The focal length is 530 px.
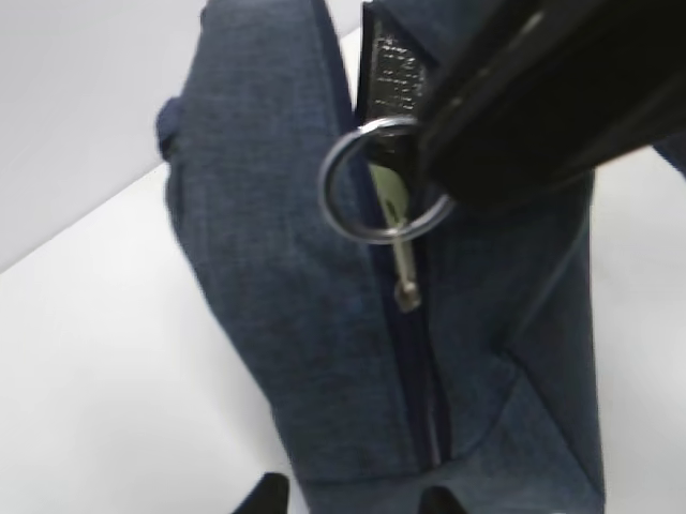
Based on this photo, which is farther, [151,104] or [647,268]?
[151,104]

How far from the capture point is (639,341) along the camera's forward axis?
28.5 cm

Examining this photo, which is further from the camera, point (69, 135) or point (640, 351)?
point (69, 135)

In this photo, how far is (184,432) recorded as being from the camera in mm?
320

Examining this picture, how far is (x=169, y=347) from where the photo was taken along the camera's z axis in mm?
370

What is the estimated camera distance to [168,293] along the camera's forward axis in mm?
409

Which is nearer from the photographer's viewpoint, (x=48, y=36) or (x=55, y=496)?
(x=55, y=496)

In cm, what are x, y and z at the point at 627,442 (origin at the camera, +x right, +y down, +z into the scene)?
(13.5, 9.6, 25.2)

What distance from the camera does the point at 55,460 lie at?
1.080 ft

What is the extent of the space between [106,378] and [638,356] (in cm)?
33.1

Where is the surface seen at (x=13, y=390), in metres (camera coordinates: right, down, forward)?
(-0.235, 0.107, 0.379)

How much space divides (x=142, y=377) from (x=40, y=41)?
0.983 ft

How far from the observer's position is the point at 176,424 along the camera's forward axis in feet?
1.066

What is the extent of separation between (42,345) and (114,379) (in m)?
0.085

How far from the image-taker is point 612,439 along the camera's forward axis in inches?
10.01

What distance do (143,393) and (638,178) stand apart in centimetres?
36.4

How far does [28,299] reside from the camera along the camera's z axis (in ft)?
1.473

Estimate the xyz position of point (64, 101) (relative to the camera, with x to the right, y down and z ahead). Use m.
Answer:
(-0.249, -0.125, 0.477)

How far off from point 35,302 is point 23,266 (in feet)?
0.204

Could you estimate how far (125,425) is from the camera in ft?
1.095

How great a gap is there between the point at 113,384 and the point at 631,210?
0.364 metres
